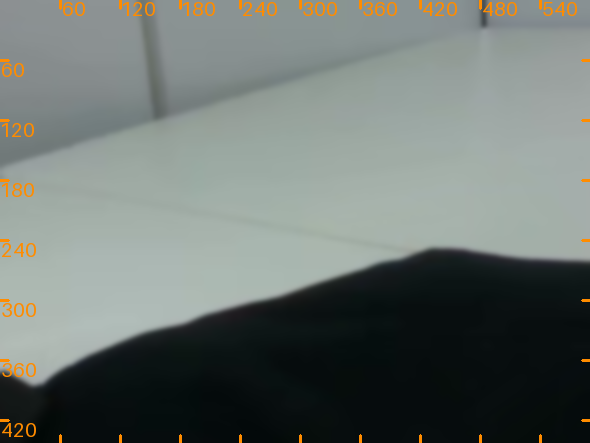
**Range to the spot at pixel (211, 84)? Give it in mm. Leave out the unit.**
1065

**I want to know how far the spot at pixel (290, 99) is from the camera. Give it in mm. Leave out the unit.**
1036

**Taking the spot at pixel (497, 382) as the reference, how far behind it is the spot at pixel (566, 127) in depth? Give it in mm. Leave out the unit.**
394

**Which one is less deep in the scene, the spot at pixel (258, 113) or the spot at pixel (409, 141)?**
spot at pixel (409, 141)

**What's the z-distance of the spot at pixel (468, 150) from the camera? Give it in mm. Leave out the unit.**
788

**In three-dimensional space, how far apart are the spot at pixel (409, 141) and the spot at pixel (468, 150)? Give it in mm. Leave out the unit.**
51

